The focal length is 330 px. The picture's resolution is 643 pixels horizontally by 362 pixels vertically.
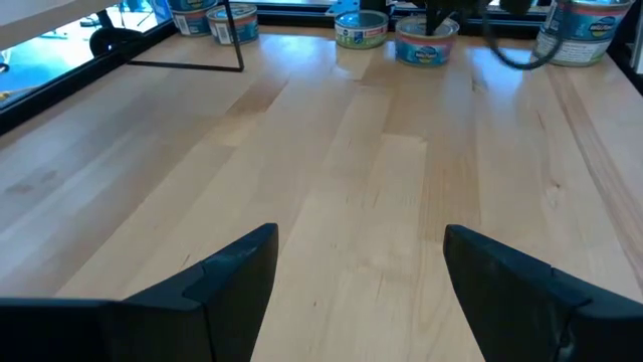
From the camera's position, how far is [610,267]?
0.220m

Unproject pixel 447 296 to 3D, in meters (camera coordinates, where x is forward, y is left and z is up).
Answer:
(0.210, -0.080, -0.073)

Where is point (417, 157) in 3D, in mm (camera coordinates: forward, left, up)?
(313, -89, 26)

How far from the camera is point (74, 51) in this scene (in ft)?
1.622

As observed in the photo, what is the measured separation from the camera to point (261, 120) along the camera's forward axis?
1.219 feet

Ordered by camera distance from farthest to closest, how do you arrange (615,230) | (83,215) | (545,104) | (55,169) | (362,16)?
(362,16) > (545,104) > (55,169) > (83,215) > (615,230)

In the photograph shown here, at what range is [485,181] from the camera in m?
0.286

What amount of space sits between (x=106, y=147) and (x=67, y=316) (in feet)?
1.235

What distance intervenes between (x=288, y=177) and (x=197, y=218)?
3.38 inches

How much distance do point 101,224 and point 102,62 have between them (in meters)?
0.332

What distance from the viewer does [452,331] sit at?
19.4 centimetres

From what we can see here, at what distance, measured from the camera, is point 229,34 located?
1.752ft

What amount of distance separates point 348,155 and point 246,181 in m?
0.100

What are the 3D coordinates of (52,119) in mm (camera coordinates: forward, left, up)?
(391, 331, 79)

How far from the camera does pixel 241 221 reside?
26.3 cm

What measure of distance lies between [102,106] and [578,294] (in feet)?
1.625

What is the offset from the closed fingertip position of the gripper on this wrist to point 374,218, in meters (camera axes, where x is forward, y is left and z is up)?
(0.150, -0.030, -0.008)

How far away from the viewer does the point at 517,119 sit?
355 mm

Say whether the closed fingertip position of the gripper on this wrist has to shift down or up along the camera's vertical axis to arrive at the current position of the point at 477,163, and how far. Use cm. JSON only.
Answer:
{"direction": "up", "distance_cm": 3.8}

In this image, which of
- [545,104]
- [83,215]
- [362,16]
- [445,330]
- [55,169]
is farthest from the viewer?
[362,16]

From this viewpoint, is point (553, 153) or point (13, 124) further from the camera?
point (13, 124)

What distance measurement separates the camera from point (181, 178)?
304mm

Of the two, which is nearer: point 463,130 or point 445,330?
point 445,330

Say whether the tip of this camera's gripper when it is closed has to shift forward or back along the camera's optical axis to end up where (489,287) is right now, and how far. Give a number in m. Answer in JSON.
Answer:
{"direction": "back", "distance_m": 0.033}

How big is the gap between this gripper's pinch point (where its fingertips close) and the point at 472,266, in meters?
0.038

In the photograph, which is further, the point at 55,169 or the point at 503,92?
the point at 503,92

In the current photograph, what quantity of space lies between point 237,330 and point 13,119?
474mm
